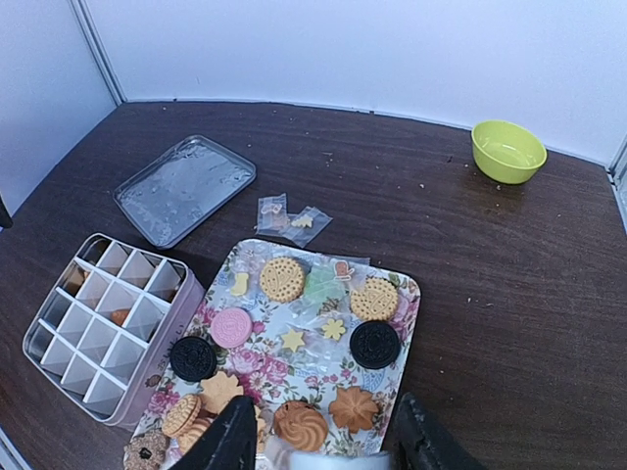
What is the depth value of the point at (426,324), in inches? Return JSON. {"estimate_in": 12.2}
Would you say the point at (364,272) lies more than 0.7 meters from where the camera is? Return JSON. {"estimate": false}
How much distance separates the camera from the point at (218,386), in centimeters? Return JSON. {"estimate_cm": 27.3}
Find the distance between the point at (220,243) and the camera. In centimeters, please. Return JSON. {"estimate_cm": 40.1}
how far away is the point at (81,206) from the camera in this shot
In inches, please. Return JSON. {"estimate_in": 19.2}
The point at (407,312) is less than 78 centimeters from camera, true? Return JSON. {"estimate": true}
